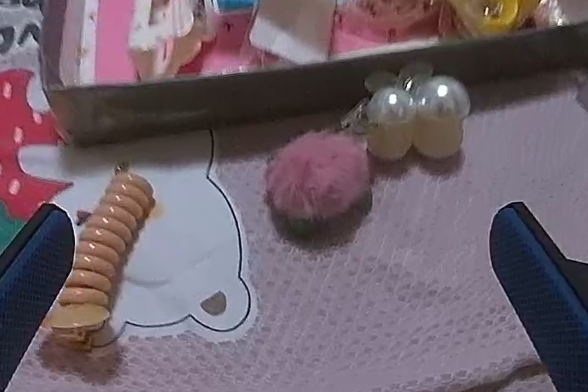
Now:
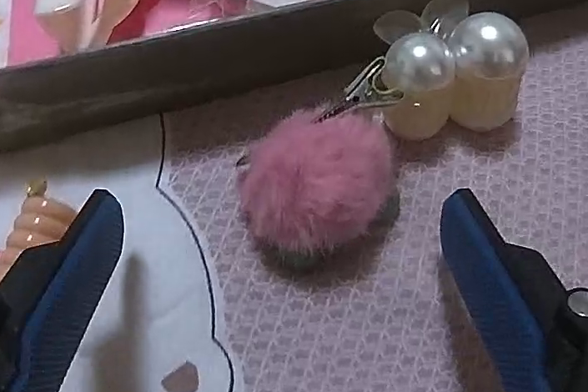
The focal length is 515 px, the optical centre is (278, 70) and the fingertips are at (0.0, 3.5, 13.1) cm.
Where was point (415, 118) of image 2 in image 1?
[387, 144]
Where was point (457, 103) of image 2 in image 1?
[417, 136]
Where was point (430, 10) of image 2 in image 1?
[404, 72]
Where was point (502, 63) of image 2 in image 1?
[449, 112]
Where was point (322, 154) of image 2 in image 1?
[323, 154]
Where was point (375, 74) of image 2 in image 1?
[362, 111]
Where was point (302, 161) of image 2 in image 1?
[310, 157]
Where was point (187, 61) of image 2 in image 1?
[237, 94]
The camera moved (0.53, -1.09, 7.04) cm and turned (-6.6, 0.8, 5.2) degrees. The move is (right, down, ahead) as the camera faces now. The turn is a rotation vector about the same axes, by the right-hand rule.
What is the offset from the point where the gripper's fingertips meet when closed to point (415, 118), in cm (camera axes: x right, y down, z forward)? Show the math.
In image 1: (387, 144)
Lens distortion: small
With the camera's turn undone = (387, 144) rotated by (6.6, -0.8, -5.2) degrees = (382, 74)
Disparity in y = 74 − 118 = -44 px
Pixels from centre = 74 − 70 = 4 px
Depth = (focal length × move down − pixels from centre × move ahead) / disparity = (515 × (-1.09) − 4 × 7.04) / (-44) = (-561.35 − 28.16) / (-44) = -589.51 / (-44) = 13.4 cm
Right of the camera = (x − centre x) × depth / focal length = (415 − 278) × 13.4 / 515 = 3.6 cm
Down from the camera = (y − centre y) × depth / focal length = (118 − 70) × 13.4 / 515 = 1.2 cm
Offset = (right, down, depth) − fingertips = (3.6, 1.2, 13.4) − (0.0, 3.5, 13.1) = (3.6, -2.3, 0.3) cm
Between the fingers? no
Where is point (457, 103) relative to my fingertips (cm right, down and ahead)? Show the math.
In image 1: (417, 136)
Lens distortion: small
With the camera's turn undone = (417, 136) rotated by (6.6, -0.8, -5.2) degrees = (411, 64)
Disparity in x = 411 − 457 = -46 px
Pixels from centre = 411 − 278 = 133 px
Depth = (focal length × move right − pixels from centre × move ahead) / disparity = (515 × 0.53 − 133 × 7.04) / (-46) = (272.95 − 936.32) / (-46) = -663.37 / (-46) = 14.4 cm
Right of the camera ≈ 5.2 cm
Down from the camera ≈ 1.0 cm
Offset = (right, down, depth) − fingertips = (5.2, 1.0, 14.4) − (0.0, 3.5, 13.1) = (5.2, -2.5, 1.3) cm
Between the fingers? no
